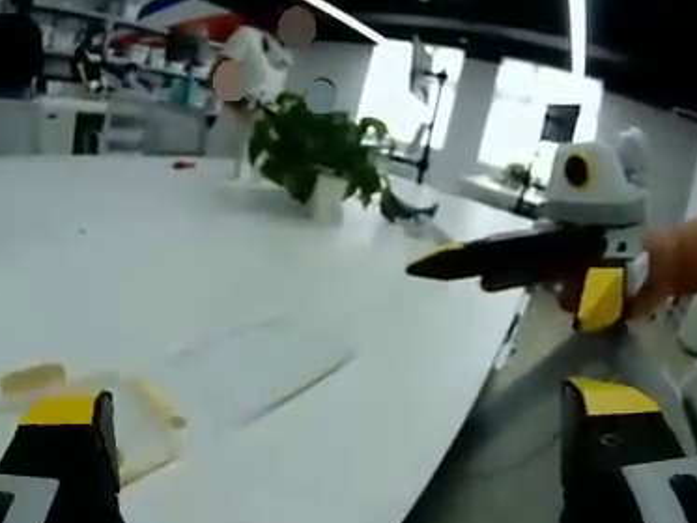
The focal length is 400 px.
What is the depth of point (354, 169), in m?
0.955
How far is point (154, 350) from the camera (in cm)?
34.9
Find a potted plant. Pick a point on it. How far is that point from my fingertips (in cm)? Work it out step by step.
Where the fingertips would meet: at (331, 361), depth ≈ 12.4 cm
Potted plant: at (311, 152), depth ≈ 91.6 cm
Forward = object depth - fingertip depth = 91.6 - 12.4 = 79.2 cm
Right of the fingertips ≈ -6.2 cm
Down from the fingertips ≈ -18.3 cm
Straight-line distance = sqrt(forward^2 + right^2 + down^2) = sqrt(79.2^2 + (-6.2)^2 + (-18.3)^2) = 81.5 cm
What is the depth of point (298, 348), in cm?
42.7
